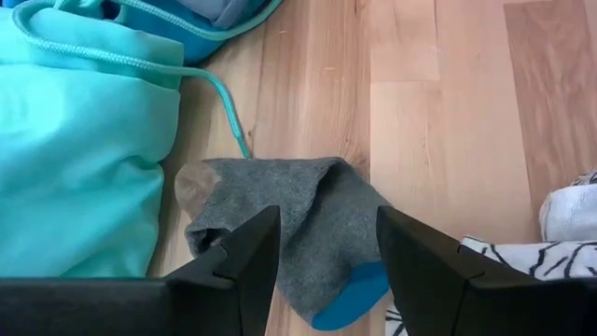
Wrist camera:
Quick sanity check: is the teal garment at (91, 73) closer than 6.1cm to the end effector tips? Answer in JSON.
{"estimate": false}
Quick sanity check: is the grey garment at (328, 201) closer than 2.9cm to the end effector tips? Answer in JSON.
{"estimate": false}
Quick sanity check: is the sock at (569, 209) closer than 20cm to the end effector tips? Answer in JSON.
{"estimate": true}
